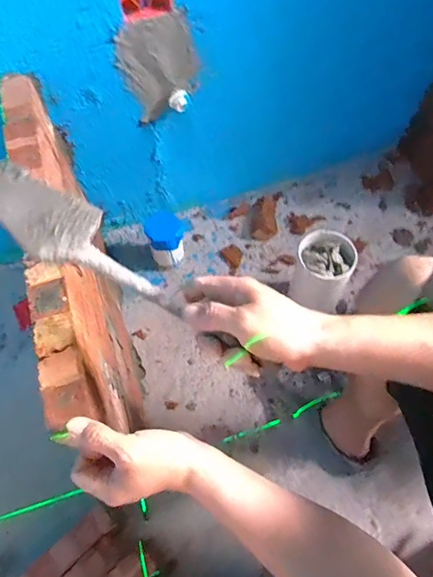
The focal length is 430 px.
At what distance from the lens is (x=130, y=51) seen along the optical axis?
70.0 centimetres

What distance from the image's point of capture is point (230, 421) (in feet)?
2.829

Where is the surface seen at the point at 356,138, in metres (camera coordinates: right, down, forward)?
(0.374, -0.400, 1.138)

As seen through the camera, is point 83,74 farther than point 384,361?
Yes

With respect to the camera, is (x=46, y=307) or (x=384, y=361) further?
(x=46, y=307)

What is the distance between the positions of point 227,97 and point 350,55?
12.66 inches

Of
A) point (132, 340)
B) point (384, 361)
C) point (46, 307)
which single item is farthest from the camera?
point (132, 340)

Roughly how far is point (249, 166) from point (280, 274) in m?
0.413

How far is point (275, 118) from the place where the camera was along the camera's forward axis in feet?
3.860

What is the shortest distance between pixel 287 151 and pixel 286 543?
1.060m

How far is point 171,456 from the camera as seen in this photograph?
40.1 cm

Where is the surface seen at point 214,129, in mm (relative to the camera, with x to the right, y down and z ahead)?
(-5, -441, 1185)

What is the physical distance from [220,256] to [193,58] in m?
0.437

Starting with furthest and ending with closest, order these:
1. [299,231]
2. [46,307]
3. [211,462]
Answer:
[299,231]
[46,307]
[211,462]

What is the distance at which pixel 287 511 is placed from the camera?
38.4 centimetres

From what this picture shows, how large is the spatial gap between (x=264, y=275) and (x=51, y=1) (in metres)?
0.657

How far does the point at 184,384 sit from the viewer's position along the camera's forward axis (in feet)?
2.965

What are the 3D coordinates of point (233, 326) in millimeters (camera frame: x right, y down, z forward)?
(14, 33, 368)

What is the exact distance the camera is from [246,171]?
1.260m

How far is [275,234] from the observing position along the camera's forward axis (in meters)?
1.060

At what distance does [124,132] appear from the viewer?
2.738 feet

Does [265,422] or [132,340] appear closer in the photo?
[265,422]

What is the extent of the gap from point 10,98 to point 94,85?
0.156 m
